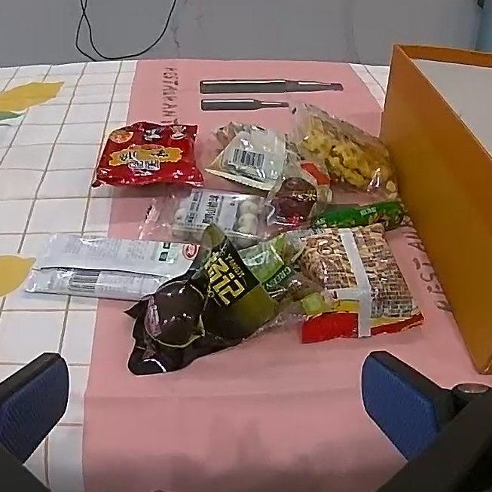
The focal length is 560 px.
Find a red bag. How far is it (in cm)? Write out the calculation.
Location: (146, 163)
Edge pixels: (100, 154), (194, 154)
Span in the image = 194 - 100 = 94 px
Real span ~ 8.2 cm
Depth = focal length * real span / span in the image = 560 * 8.2 / 94 = 48.9 cm
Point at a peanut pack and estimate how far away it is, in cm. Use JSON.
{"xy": [359, 282], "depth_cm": 34.8}
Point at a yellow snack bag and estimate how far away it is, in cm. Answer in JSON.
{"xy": [344, 154], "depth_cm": 45.3}
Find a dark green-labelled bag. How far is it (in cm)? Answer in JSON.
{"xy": [205, 309], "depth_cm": 33.1}
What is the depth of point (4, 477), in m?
0.069
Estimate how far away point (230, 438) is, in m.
0.292
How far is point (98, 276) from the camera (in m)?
0.380
